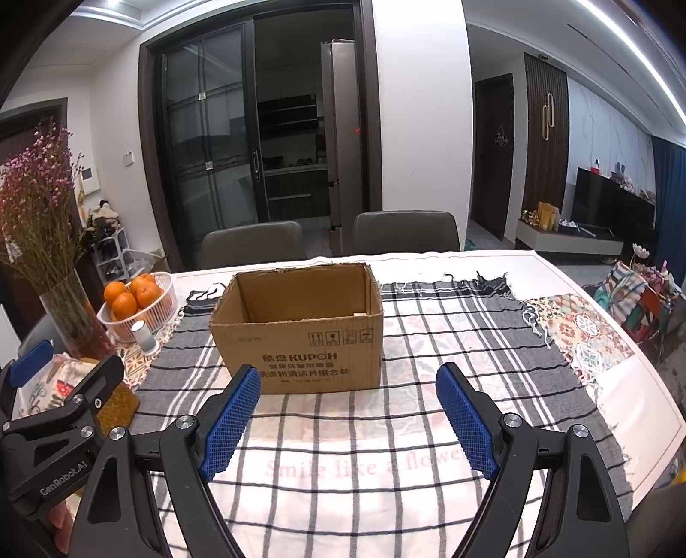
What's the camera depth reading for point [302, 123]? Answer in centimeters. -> 303.9cm.
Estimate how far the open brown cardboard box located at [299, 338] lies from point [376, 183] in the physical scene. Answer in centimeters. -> 136.5cm.
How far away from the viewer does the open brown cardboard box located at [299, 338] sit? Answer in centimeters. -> 32.9cm.
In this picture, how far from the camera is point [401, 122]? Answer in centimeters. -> 126.5cm.
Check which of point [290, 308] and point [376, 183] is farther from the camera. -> Point [376, 183].
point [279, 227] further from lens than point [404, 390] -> Yes.
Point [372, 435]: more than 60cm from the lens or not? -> No.
